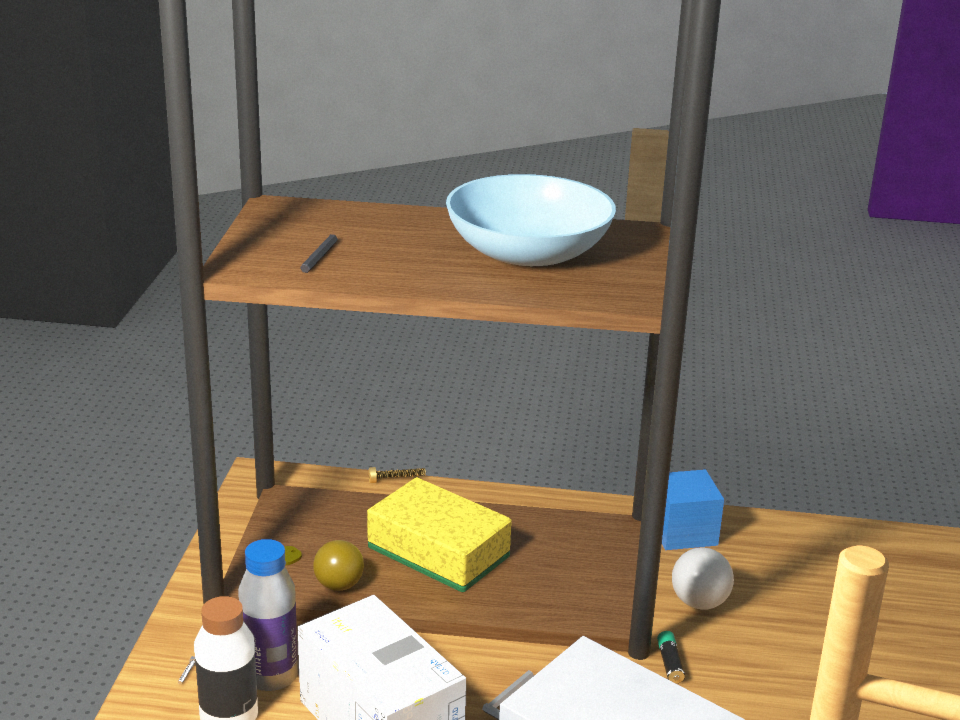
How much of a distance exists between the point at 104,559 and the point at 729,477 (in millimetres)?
1286

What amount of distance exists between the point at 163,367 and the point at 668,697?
2.487m

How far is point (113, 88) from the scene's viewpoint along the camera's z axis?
11.137 ft

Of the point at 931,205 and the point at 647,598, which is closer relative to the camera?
the point at 647,598

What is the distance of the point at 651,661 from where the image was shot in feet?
3.850

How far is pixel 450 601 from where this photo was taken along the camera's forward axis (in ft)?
3.983

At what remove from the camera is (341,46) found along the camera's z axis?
4371 millimetres

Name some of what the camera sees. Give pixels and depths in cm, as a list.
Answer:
- sponge (439,534): 122.9 cm

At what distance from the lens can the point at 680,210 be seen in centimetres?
99.1

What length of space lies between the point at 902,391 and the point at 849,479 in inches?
17.76

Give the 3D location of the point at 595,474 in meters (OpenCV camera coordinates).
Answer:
(0.244, 0.242, 3.025)

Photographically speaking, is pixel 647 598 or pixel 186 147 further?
pixel 647 598

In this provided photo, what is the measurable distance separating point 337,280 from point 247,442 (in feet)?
6.791

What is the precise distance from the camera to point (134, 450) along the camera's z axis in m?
3.053

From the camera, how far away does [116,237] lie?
11.485 feet

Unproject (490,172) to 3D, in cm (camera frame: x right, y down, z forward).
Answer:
(3.4, -60.4, 461.1)

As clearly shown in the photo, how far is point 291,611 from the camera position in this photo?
43.57 inches

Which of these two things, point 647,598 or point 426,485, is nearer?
point 647,598
